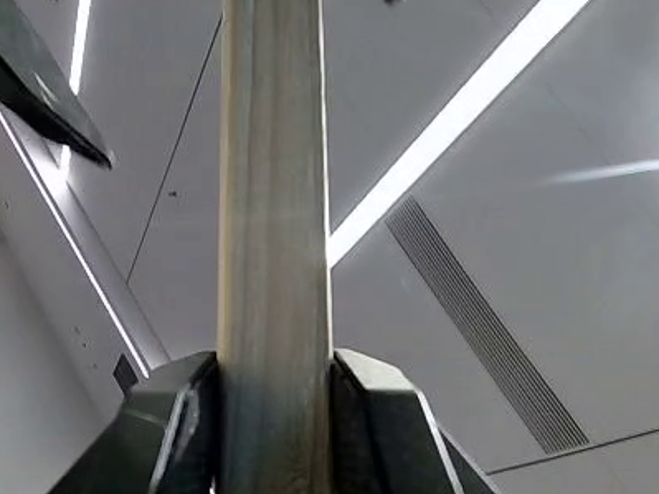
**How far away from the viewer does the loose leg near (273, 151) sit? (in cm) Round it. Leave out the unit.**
11

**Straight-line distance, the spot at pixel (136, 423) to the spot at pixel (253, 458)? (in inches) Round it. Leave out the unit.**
1

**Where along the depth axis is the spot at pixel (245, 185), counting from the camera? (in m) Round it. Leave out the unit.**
0.11

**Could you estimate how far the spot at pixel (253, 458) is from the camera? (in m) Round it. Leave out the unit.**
0.08

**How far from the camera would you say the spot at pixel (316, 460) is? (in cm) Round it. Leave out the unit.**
8

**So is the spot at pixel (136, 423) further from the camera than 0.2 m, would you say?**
no

